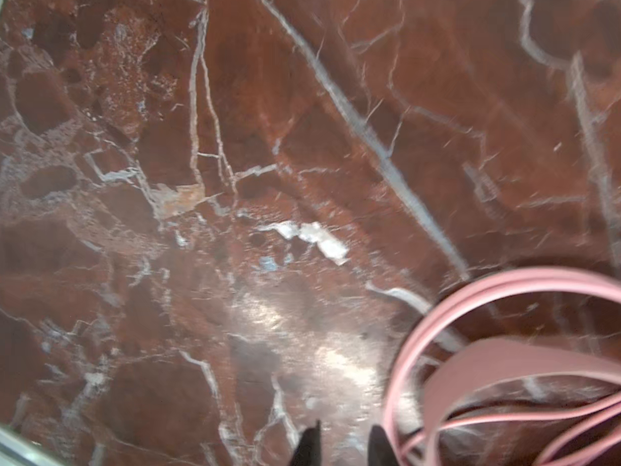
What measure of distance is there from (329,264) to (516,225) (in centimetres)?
10.9

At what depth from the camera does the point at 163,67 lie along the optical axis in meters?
0.206

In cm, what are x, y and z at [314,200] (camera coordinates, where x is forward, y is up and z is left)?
(20.0, 1.7, -0.3)

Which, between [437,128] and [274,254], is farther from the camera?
[274,254]

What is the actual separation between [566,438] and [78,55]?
0.361 meters

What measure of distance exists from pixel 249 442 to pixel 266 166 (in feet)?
0.567

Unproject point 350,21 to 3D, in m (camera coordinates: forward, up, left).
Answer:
(0.184, 0.104, -0.022)

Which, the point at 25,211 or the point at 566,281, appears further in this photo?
the point at 25,211

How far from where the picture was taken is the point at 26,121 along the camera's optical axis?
0.227m

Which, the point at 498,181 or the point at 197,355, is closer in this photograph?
the point at 498,181

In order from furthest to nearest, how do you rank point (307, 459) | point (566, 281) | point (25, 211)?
point (25, 211)
point (566, 281)
point (307, 459)

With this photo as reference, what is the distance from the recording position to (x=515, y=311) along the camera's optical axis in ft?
0.613

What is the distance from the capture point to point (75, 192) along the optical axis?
22.7 cm

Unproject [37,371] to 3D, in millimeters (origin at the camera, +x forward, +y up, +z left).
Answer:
(253, -92, 190)

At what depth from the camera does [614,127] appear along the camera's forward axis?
0.166 m

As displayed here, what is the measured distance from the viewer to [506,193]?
0.180m

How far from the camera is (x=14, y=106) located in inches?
8.94

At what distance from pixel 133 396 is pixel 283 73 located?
221mm

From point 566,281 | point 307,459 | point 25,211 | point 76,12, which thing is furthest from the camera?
point 25,211

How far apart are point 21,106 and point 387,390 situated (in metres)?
0.273

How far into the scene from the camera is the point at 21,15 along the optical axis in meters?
0.218

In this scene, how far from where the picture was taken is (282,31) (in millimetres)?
191

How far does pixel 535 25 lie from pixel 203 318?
0.242 meters
